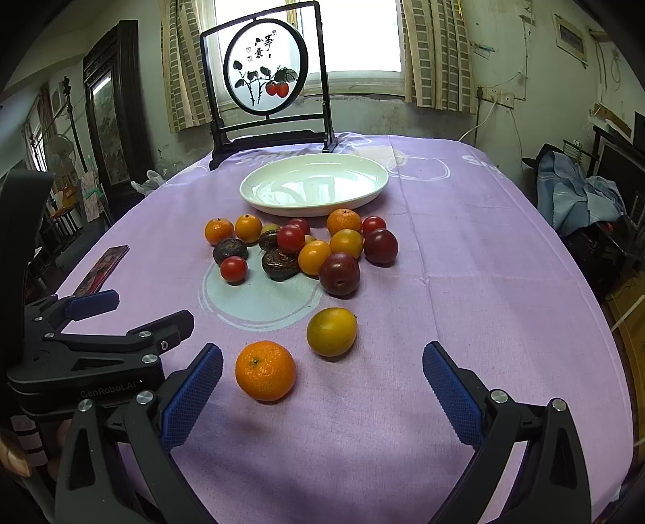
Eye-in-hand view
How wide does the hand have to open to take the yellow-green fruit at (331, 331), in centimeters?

3.9

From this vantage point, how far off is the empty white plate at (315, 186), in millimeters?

434

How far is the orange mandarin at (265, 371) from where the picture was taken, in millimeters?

156

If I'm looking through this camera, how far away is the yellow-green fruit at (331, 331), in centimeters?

18.1

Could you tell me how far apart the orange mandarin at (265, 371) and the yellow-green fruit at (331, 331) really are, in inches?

2.2

